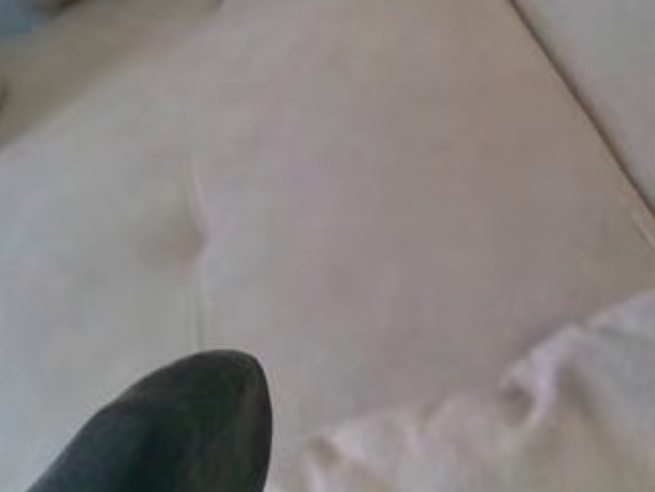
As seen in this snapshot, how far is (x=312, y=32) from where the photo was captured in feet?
2.703

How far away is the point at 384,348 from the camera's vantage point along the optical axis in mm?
481

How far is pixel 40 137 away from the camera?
3.036 feet

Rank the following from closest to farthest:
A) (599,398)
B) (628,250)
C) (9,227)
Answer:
(599,398), (628,250), (9,227)

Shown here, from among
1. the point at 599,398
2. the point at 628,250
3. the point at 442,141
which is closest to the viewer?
the point at 599,398

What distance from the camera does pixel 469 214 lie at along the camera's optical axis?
529 mm

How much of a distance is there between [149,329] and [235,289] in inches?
2.61

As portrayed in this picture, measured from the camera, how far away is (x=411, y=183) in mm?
577

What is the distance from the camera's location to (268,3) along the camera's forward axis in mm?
897

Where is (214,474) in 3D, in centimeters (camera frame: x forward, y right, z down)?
(8.4, -1.1, 2.2)

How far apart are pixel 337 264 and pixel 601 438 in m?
0.294

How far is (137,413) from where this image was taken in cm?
8.0

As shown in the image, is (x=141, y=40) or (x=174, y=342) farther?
(x=141, y=40)

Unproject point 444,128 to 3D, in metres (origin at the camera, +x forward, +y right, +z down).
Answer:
(0.612, 0.085, -0.084)

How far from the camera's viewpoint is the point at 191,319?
1.916 ft

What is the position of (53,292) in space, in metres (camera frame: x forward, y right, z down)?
(0.694, -0.211, 0.036)

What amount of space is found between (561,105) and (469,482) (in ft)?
1.188

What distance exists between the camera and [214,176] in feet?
2.338

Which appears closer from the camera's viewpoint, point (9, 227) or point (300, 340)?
point (300, 340)

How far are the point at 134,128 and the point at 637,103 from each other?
1.588ft

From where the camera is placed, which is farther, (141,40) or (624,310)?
(141,40)

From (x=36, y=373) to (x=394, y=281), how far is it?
10.70 inches

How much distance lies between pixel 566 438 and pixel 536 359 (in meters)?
0.039
